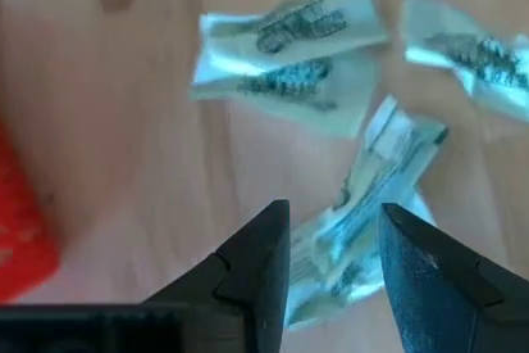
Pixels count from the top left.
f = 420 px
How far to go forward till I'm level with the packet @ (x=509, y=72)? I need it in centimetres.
4
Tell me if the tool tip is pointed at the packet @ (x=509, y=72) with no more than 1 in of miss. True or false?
False.
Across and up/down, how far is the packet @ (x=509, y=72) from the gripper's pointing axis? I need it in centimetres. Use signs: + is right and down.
[6, -3]
